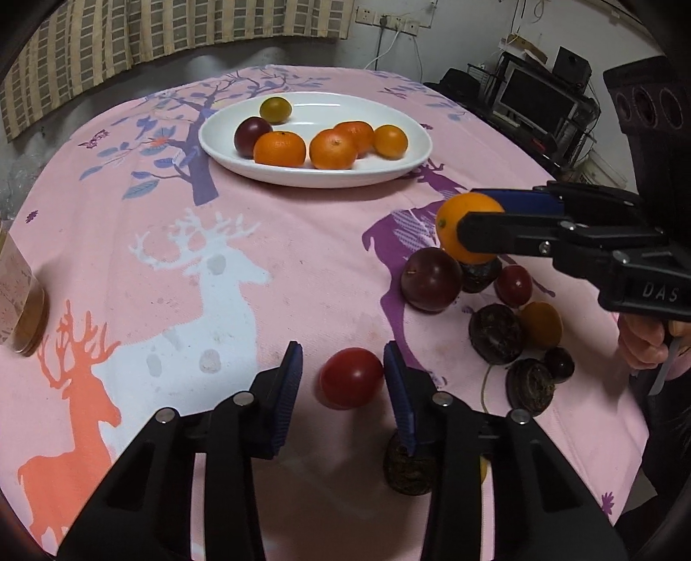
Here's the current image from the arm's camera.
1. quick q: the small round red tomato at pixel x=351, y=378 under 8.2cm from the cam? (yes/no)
no
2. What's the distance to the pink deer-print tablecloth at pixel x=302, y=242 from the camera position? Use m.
Estimated at 0.183m.
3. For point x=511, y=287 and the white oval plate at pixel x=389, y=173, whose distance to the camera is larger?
The farther one is the white oval plate at pixel x=389, y=173.
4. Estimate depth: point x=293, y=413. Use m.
Close to 0.121m.
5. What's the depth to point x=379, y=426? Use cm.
I'd say 12.3cm.
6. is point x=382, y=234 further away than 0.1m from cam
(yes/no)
yes
